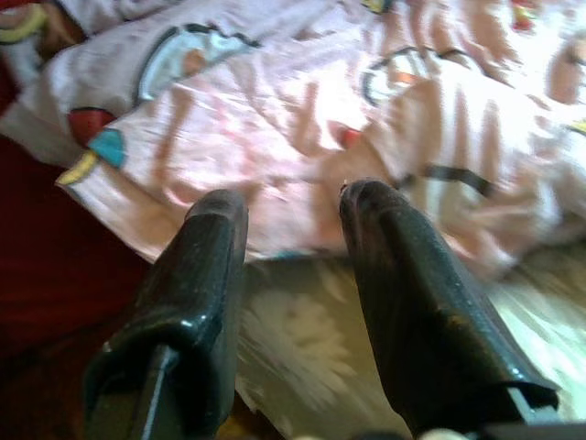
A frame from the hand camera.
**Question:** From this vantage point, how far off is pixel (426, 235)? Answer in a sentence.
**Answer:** I'd say 67 mm.

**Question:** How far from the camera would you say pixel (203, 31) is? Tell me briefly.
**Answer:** Looks like 456 mm.

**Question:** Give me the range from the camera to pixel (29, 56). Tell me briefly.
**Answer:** Looks like 428 mm.

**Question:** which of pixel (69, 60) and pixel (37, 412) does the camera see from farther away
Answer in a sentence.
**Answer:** That would be pixel (37, 412).

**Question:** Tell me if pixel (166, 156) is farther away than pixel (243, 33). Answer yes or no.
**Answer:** no

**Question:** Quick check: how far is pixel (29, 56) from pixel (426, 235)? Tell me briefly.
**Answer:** 524 mm or so.

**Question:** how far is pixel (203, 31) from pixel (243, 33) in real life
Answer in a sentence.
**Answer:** It's about 51 mm.

